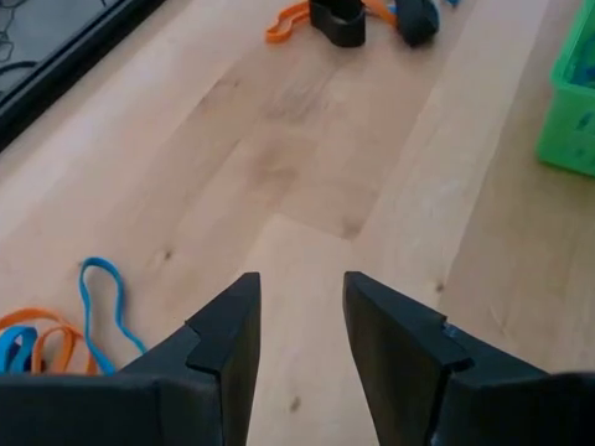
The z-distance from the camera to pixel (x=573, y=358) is 17 centimeters.
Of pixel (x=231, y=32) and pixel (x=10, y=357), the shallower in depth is pixel (x=10, y=357).
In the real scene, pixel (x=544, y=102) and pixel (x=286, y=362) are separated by 21 centimeters, point to point.
